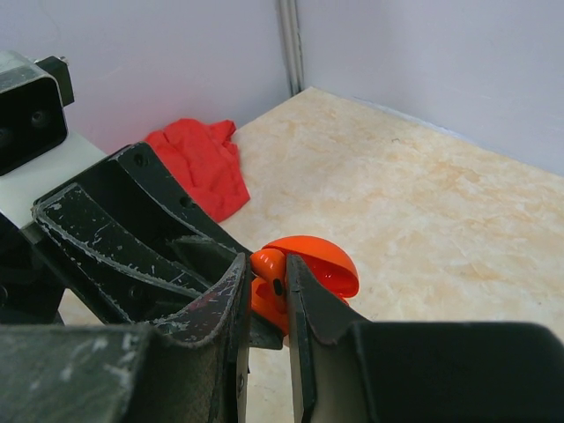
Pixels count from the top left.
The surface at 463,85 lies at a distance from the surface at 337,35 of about 289 millimetres.
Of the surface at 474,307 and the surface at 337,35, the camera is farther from the surface at 337,35.
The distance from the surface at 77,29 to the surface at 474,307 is 714 millimetres.
